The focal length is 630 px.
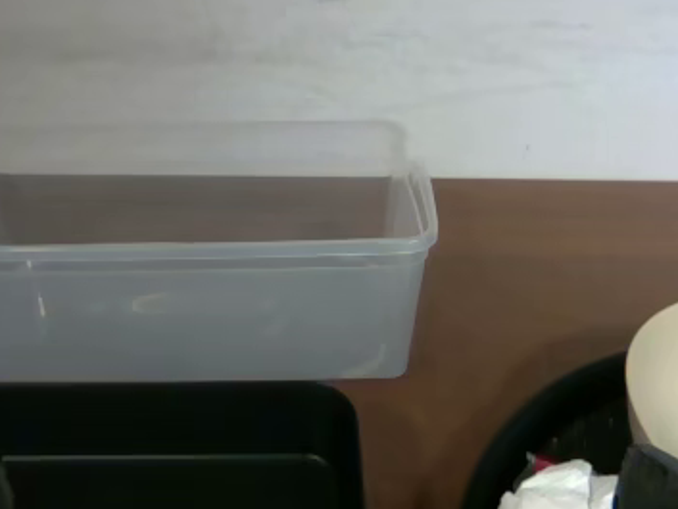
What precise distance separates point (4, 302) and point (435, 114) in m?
0.410

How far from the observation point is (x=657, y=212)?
0.561 m

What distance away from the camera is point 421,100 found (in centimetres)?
58.3

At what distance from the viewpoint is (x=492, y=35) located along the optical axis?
1.803 ft

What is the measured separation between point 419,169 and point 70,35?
0.375 metres

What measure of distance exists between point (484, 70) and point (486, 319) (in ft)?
0.847

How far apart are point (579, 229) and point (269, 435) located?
0.350 metres

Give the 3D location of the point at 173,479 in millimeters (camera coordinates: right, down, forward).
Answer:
(-79, 108, 296)

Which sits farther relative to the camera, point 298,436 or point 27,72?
point 27,72

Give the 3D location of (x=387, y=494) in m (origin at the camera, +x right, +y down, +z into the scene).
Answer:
(0.023, 0.114, 0.297)

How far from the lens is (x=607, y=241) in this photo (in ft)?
1.679

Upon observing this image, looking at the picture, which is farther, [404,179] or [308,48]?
[308,48]

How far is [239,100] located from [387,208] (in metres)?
0.215

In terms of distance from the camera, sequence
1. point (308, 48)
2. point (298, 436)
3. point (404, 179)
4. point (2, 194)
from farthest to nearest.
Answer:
point (308, 48), point (2, 194), point (404, 179), point (298, 436)

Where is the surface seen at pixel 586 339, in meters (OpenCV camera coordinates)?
(0.157, 0.054, 0.400)

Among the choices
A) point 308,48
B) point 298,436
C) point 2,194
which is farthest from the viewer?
point 308,48

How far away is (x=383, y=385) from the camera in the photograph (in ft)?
1.187

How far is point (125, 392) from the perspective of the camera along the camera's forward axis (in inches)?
11.34

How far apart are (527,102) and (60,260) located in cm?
44.2

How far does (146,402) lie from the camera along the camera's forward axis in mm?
290

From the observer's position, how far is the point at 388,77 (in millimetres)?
571

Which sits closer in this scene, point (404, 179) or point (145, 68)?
point (404, 179)

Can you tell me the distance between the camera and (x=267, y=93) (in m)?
0.582
